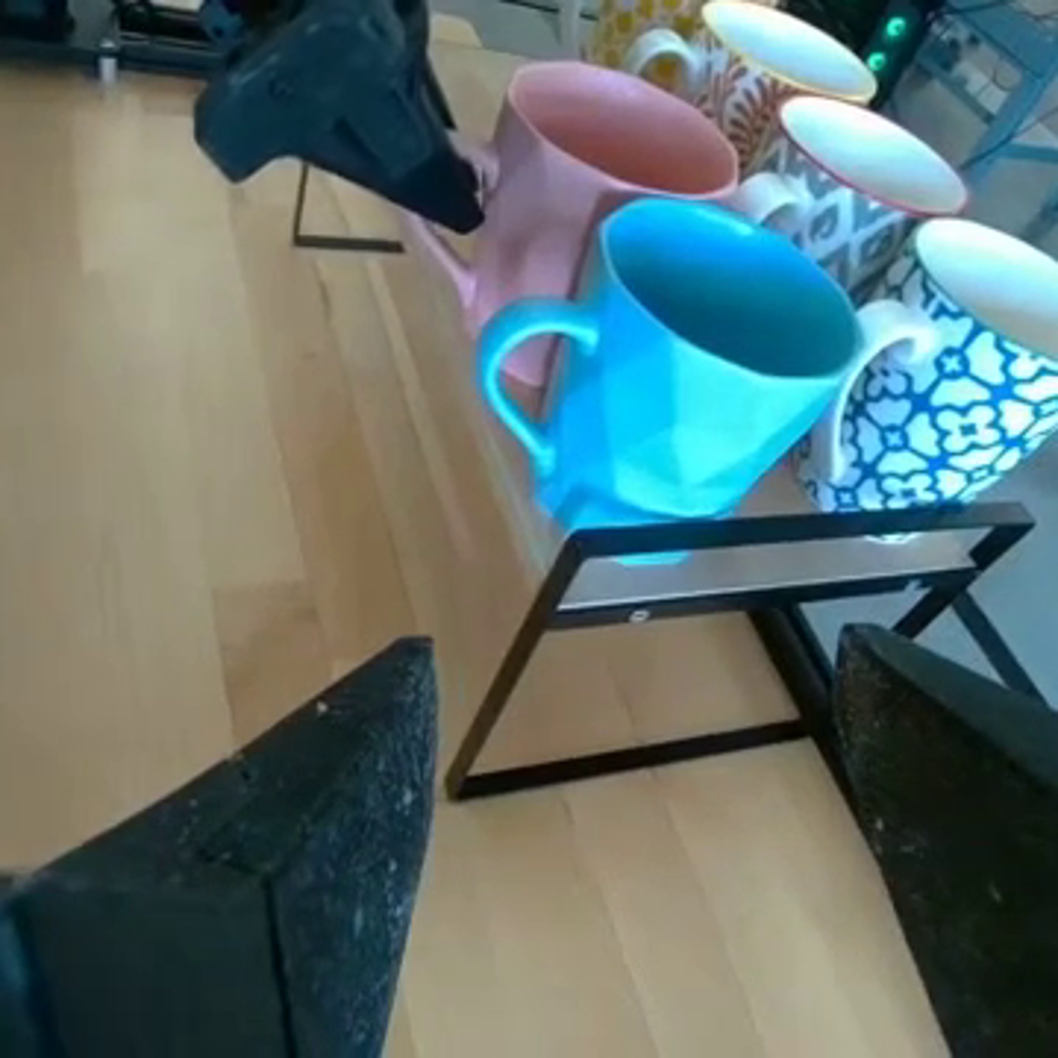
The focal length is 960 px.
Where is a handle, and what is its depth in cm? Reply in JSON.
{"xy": [533, 318], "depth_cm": 27.6}
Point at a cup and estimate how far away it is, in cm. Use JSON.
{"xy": [844, 180], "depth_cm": 35.0}
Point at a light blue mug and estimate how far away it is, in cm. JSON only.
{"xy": [677, 409], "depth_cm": 27.7}
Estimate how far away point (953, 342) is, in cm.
31.5
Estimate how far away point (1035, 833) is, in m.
0.067
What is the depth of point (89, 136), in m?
0.647
